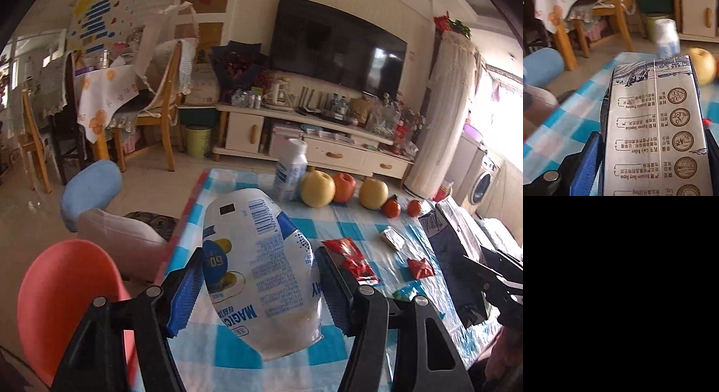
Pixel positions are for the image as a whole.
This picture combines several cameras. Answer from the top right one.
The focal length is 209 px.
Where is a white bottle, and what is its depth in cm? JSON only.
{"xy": [667, 39], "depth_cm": 42.7}
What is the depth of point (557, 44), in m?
1.446
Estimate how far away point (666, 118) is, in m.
0.112
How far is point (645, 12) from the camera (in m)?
1.647
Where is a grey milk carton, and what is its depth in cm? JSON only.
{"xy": [657, 166], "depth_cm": 9.6}
